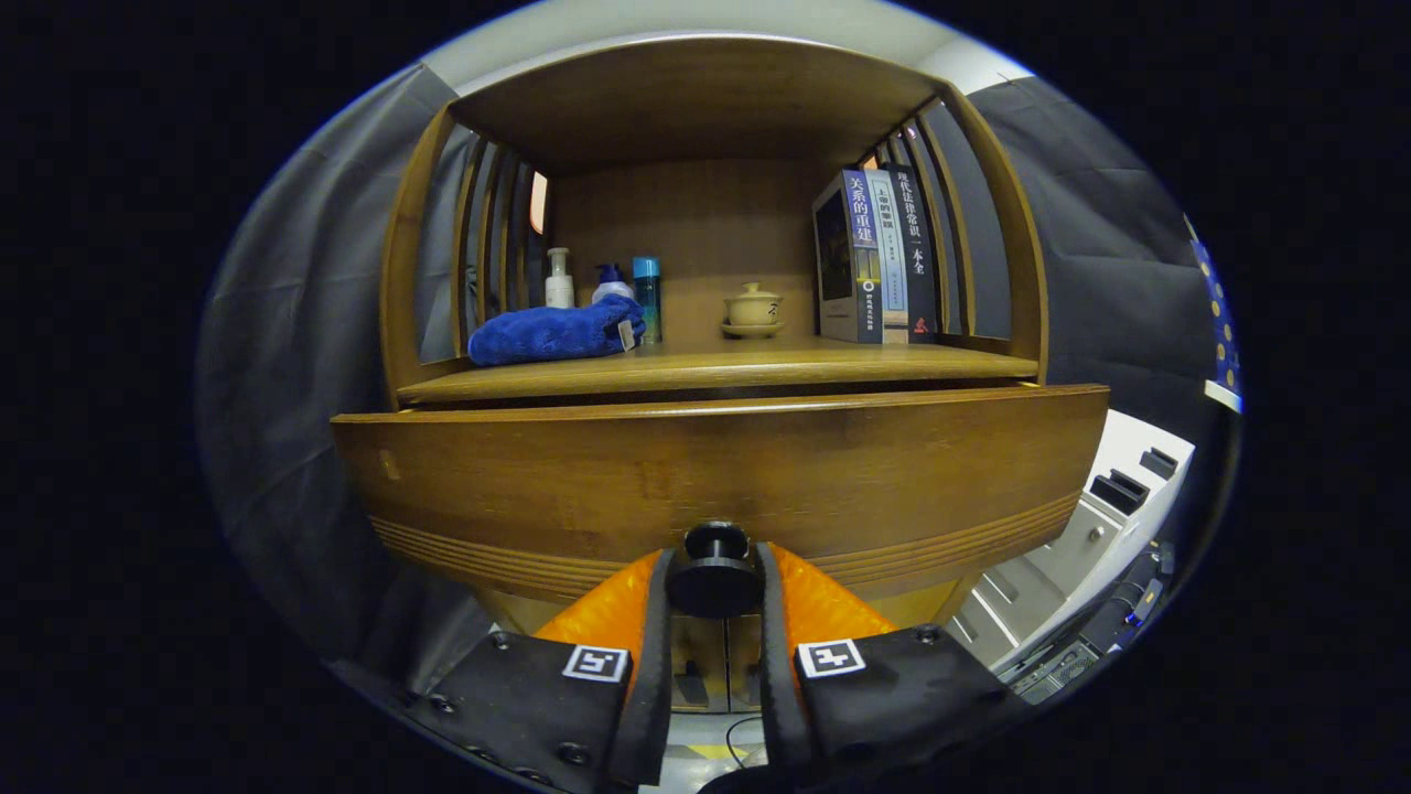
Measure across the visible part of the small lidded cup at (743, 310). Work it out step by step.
Real span: about 7.5 cm
Edges: (725, 312), (779, 309)
Span in pixels = sqrt((779 - 725)^2 + (312 - 309)^2) = 54 px
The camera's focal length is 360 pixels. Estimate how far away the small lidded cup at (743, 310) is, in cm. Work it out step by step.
Depth = focal length * real span / span in pixels = 360 * 7.5 / 54 = 50.0 cm
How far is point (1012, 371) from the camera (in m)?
0.219
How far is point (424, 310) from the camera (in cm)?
26.6
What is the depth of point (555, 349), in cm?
32.7
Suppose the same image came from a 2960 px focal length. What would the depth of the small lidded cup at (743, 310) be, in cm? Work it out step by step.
Depth = focal length * real span / span in pixels = 2960 * 7.5 / 54 = 411.1 cm
